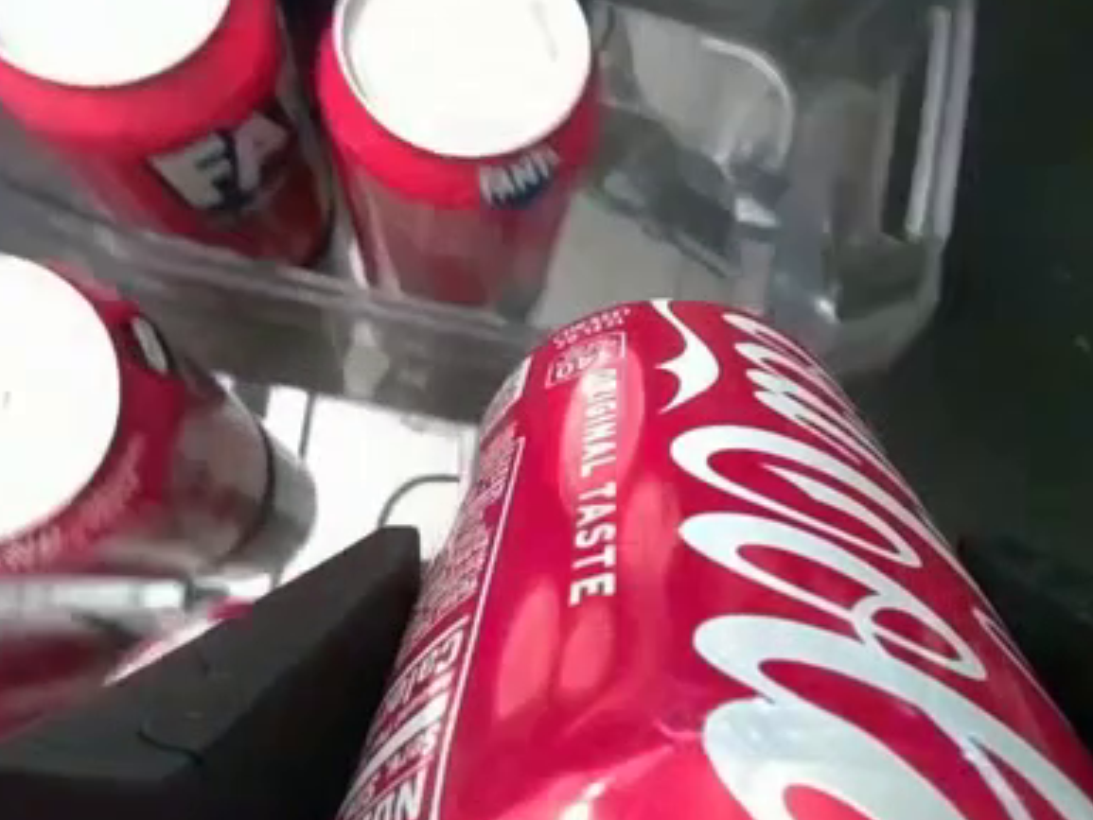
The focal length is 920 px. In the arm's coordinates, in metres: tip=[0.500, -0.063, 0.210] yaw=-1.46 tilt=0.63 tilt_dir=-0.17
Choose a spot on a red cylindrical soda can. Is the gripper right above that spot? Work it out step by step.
Red cylindrical soda can: at (759, 659)
Going straight down, the gripper lands at: (708, 573)
Error right in the picture ≈ -0.010 m, ignoring height (the point only appears right of the landing spot because of the viewpoint)
Error up in the picture ≈ -0.010 m
Picture right, in the arm's axes = (cos(yaw), sin(yaw)) = (cos(-1.46), sin(-1.46)) = (0.111, -0.994)
Picture up, in the arm's axes = (-sin(yaw), cos(yaw)) = (0.994, 0.111)
Move = error right × picture right + error up × picture up = -0.010 × (0.111, -0.994) + (-0.010) × (0.994, 0.111) = (-0.011, 0.009) m
Target = tip + move = (0.500, -0.063) + (-0.011, 0.009) = (0.489, -0.054) m
Length of the move = √((-0.011)² + 0.009²) = 0.014 m
Lined up (within 0.02 m)? 0.014 < 0.02, so yes
